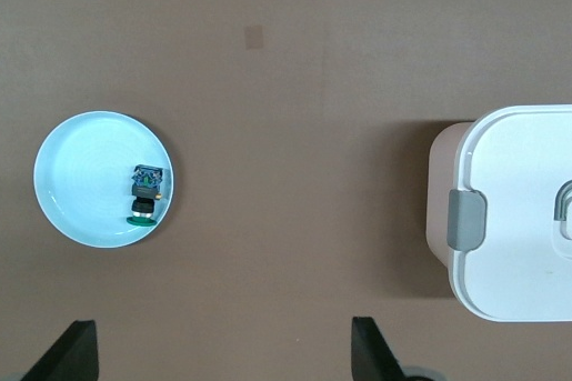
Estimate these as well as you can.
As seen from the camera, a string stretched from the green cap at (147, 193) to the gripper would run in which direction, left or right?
Right.
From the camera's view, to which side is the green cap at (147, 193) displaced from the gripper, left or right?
Left.
